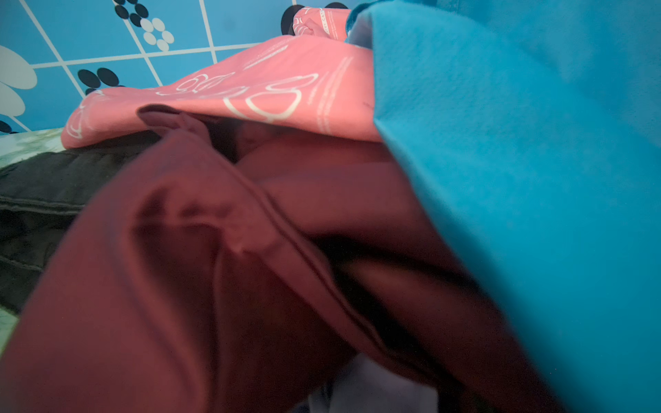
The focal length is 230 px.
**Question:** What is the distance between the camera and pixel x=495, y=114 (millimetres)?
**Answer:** 60mm, roughly.

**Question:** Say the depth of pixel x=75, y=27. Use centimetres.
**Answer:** It's about 31cm away.

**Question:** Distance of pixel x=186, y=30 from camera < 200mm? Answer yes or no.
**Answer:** No

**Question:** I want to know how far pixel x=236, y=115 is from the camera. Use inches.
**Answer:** That's 4in.

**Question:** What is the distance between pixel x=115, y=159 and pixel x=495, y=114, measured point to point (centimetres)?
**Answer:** Best guess: 24cm.

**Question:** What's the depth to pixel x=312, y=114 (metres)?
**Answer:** It's 0.08m away.

